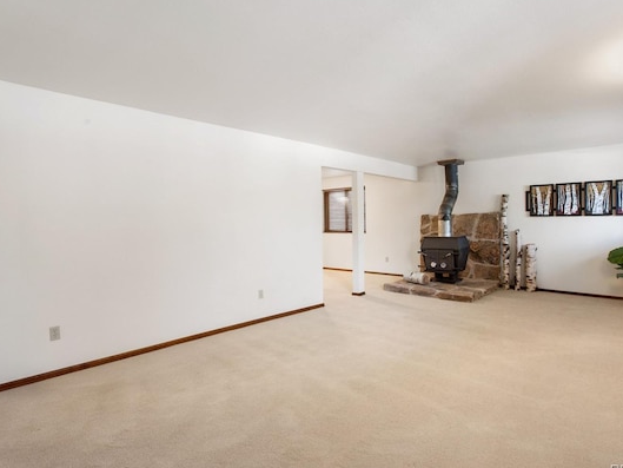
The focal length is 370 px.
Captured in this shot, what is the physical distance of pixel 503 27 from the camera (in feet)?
6.71

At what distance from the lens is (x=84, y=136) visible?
308 centimetres

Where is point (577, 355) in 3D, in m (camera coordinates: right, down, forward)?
(2.31, 1.05, 3.20)

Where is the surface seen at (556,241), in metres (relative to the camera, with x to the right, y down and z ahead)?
(3.91, 0.11, 5.86)

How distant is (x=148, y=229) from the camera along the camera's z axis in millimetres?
3462

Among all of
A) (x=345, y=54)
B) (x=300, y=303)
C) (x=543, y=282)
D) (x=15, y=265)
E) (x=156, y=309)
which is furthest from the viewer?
(x=543, y=282)

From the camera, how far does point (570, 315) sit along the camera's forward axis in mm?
4517

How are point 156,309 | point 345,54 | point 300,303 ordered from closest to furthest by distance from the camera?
point 345,54 → point 156,309 → point 300,303

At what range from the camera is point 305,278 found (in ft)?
16.4

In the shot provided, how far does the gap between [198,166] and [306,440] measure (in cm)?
282

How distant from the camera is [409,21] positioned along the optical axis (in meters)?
1.97

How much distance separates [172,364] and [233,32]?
2605 millimetres

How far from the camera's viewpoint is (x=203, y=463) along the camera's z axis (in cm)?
186

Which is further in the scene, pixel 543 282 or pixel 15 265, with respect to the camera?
pixel 543 282

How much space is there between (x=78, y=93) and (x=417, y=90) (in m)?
2.78

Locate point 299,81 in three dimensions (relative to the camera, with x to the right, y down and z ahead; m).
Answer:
(-0.09, -1.16, 2.78)

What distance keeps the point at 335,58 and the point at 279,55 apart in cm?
36

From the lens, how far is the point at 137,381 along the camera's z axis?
2824 mm

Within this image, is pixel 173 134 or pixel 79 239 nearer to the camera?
pixel 79 239

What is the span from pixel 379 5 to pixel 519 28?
87 cm

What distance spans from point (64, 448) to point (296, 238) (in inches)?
128

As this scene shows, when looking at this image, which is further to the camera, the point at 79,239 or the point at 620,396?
the point at 79,239

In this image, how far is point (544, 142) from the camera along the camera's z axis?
5.09 m
